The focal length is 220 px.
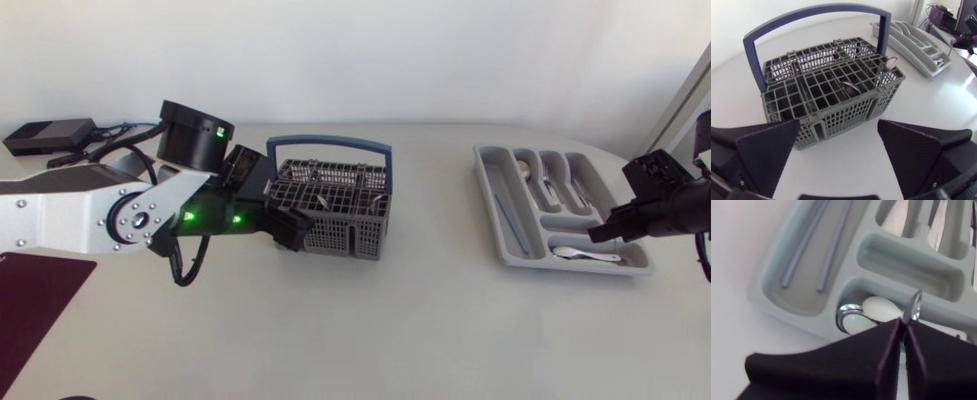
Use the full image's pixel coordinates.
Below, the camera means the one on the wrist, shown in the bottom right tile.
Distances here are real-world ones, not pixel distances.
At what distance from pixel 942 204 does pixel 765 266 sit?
0.263m

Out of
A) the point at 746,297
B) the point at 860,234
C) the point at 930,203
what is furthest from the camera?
the point at 930,203

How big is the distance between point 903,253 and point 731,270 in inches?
8.27

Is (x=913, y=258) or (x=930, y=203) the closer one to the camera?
(x=913, y=258)

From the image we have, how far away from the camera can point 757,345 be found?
234 millimetres

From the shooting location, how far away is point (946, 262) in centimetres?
22.6

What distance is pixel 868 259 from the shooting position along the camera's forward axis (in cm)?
24.6

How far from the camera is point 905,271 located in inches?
9.86

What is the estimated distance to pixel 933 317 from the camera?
239mm

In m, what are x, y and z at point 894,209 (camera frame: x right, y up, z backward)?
(0.067, 0.125, -0.282)

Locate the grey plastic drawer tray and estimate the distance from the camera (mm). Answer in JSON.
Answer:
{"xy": [906, 263], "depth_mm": 248}

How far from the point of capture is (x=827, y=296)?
249 millimetres

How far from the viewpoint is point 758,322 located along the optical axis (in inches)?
9.46

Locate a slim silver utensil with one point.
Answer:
(914, 304)

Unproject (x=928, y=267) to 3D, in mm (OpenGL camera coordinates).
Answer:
(98, 37, -242)

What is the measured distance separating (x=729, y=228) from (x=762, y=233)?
5.4 centimetres

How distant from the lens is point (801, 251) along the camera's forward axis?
0.862ft

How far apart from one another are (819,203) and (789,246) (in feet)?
0.257

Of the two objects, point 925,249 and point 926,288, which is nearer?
point 925,249
